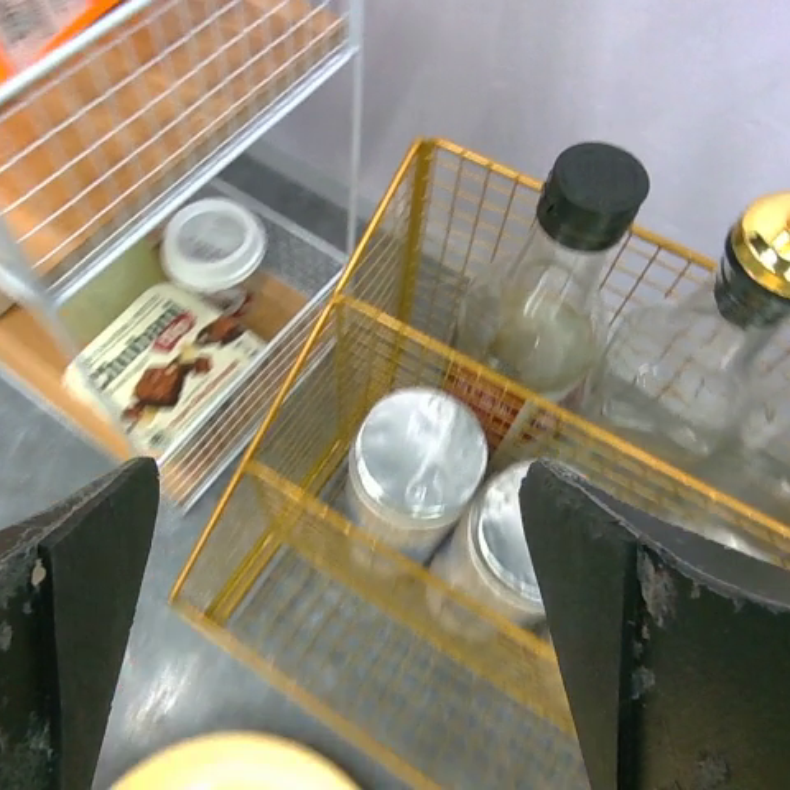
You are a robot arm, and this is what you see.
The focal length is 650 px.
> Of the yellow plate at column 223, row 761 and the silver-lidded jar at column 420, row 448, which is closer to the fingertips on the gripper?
silver-lidded jar
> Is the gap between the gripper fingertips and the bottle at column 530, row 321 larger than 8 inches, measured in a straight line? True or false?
false
